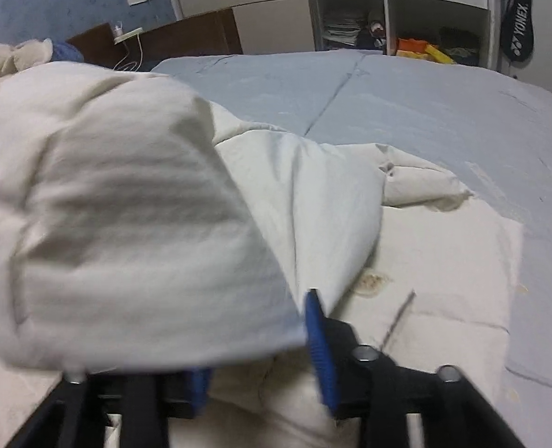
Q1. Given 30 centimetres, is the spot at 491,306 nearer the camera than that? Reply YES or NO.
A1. YES

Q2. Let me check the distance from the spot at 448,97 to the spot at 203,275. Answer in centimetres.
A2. 62.5 centimetres

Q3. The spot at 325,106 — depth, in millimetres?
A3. 513 millimetres

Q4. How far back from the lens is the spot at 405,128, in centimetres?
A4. 41.8 centimetres

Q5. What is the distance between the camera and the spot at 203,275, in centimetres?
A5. 8.5 centimetres

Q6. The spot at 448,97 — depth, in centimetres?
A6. 48.6 centimetres

